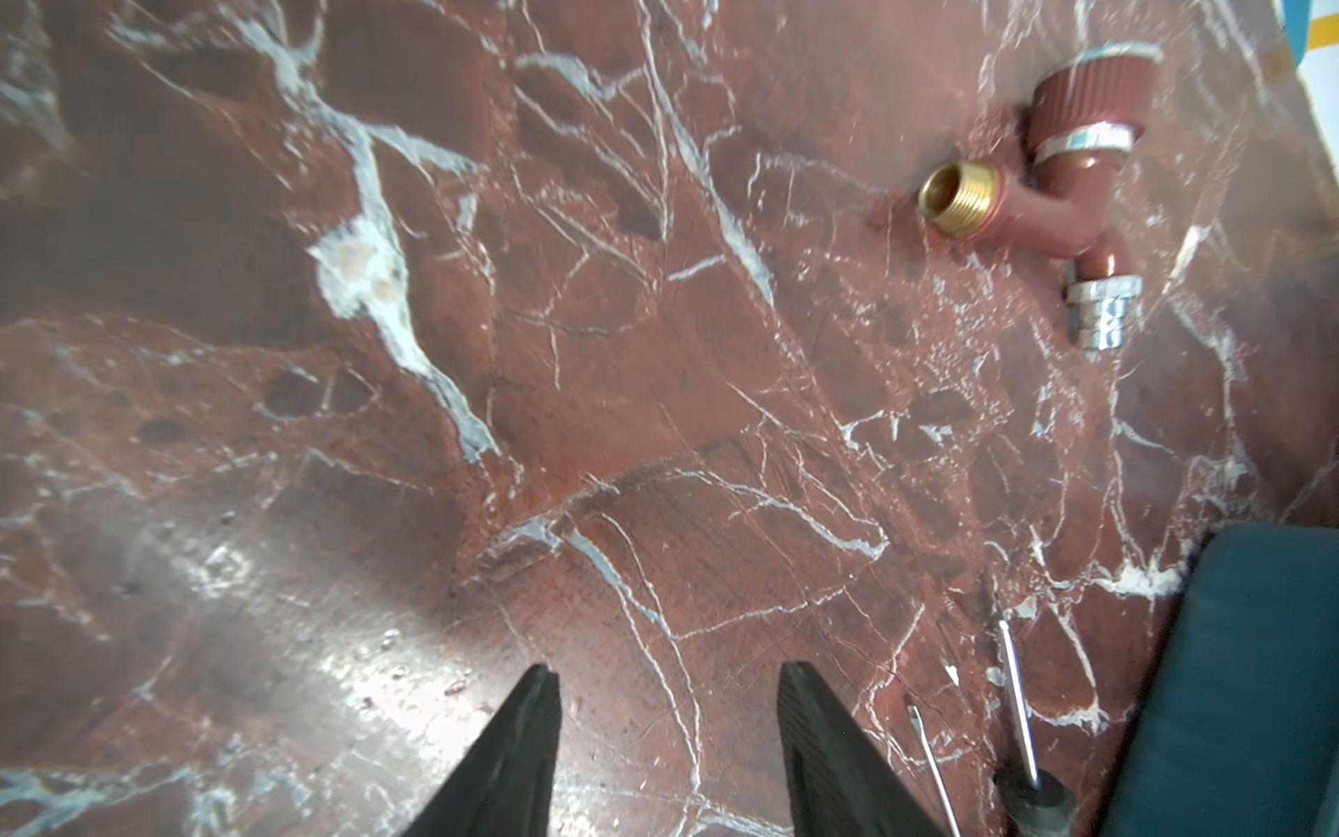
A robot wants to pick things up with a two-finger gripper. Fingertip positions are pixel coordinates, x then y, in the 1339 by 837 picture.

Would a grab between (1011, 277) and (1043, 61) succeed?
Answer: Yes

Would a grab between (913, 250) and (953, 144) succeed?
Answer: No

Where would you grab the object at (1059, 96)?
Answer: [[1027, 54], [1052, 286]]

